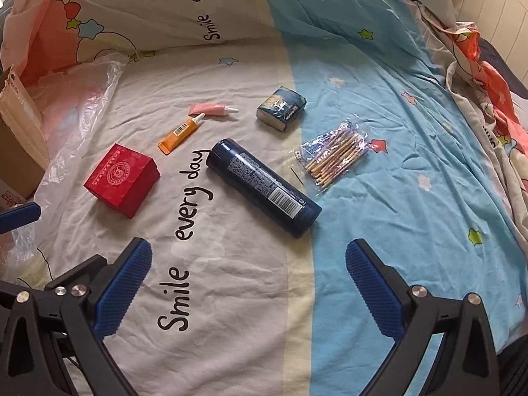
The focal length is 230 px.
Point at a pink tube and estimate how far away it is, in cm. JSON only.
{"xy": [210, 109], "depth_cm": 31.3}
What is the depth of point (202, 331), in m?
0.181
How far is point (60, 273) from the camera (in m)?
0.202
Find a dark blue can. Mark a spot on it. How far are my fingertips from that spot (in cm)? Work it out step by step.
Where the fingertips would meet: pixel (249, 238), depth ≈ 12.9 cm
Dark blue can: pixel (239, 169), depth ≈ 24.0 cm
Ahead = object depth - fingertip depth = 24.0 - 12.9 = 11.1 cm
Right of the fingertips ≈ -0.9 cm
Down from the fingertips ≈ -4.2 cm
Straight-line distance = √(ahead² + right² + down²) = √(11.1² + (-0.9)² + (-4.2)²) = 11.9 cm
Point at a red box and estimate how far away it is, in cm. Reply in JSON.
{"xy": [126, 174], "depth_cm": 23.2}
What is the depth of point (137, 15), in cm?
34.7
